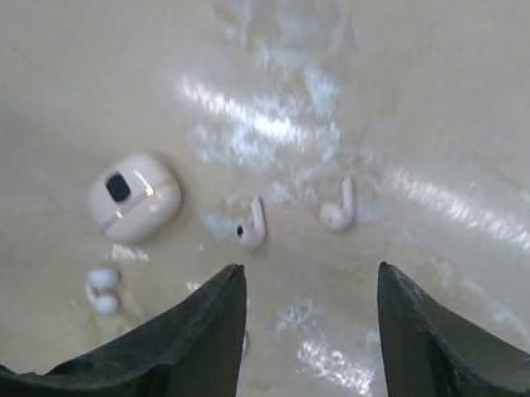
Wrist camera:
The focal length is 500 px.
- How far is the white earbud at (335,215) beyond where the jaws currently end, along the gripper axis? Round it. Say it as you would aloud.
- nine centimetres
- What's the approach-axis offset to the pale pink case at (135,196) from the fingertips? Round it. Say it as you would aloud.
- eleven centimetres
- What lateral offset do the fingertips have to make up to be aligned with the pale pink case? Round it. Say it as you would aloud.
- left ten centimetres
